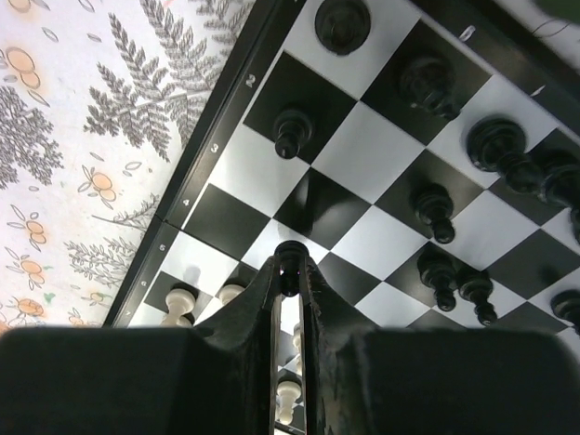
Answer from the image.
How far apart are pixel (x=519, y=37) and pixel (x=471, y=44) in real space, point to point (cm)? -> About 1.4 centimetres.
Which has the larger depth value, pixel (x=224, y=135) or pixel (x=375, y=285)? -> Pixel (x=375, y=285) is more distant.
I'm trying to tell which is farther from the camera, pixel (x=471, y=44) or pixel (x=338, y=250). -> Pixel (x=338, y=250) lies farther out.
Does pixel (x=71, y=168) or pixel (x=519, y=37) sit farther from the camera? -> Pixel (x=71, y=168), it's more distant.
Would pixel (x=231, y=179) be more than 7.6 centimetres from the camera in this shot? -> yes
